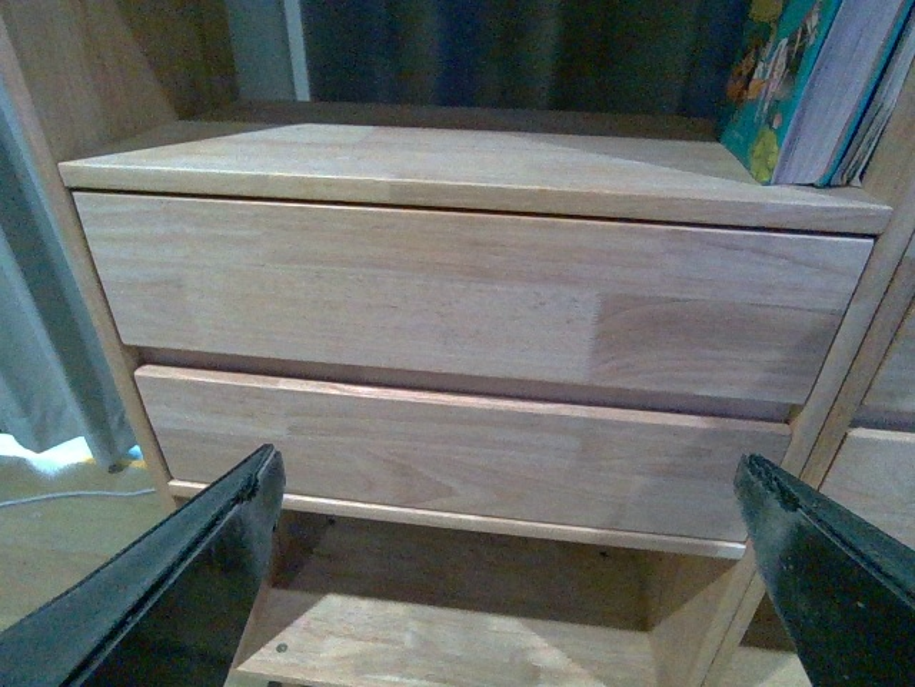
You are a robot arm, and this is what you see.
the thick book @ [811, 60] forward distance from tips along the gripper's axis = 29.7 cm
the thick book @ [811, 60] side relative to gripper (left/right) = right
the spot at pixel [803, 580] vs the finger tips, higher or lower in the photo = lower
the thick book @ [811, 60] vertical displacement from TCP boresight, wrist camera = up: 5.1 cm
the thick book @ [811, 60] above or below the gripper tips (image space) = above
